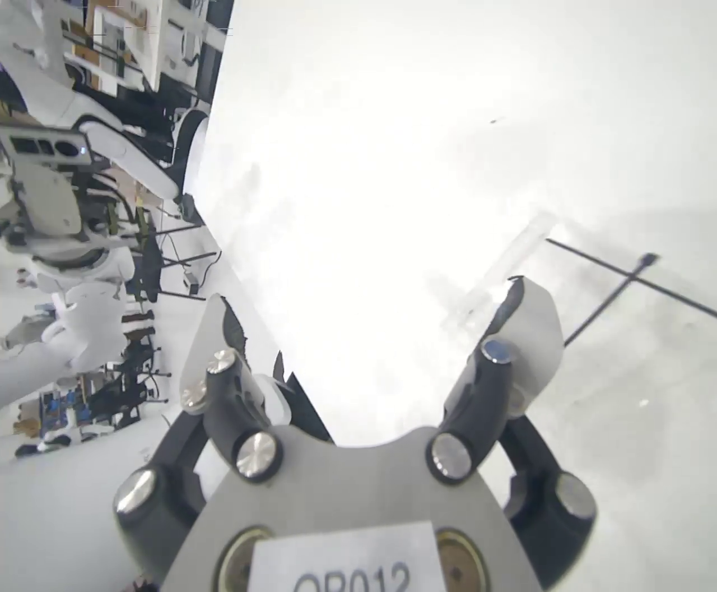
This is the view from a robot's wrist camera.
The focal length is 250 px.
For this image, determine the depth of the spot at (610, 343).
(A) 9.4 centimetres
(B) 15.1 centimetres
(B) 15.1 centimetres
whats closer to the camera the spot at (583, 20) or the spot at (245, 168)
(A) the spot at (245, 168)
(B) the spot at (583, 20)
(B) the spot at (583, 20)
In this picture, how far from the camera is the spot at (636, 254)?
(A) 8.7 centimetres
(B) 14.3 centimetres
(B) 14.3 centimetres
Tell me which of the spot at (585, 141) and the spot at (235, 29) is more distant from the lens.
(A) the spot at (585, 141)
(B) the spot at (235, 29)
(B) the spot at (235, 29)
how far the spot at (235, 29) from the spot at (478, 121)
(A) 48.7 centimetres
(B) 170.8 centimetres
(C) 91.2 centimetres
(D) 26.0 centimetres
(A) 48.7 centimetres
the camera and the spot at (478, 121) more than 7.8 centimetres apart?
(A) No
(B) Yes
(B) Yes
